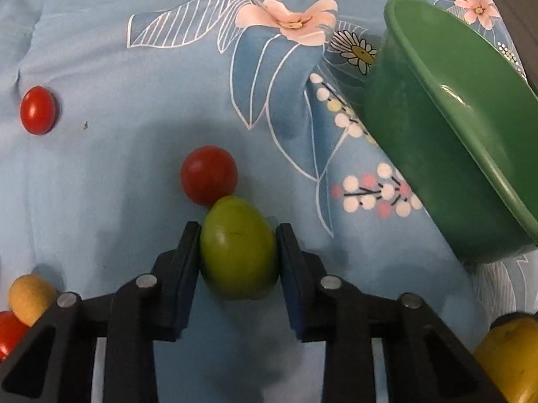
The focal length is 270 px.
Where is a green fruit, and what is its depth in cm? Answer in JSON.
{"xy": [237, 243], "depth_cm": 9.7}
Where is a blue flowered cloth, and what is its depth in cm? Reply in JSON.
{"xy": [233, 30], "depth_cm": 17.5}
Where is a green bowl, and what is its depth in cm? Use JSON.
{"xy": [466, 130], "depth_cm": 7.5}
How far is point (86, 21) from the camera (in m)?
0.180
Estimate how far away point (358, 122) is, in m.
0.131
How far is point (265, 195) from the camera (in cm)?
14.1
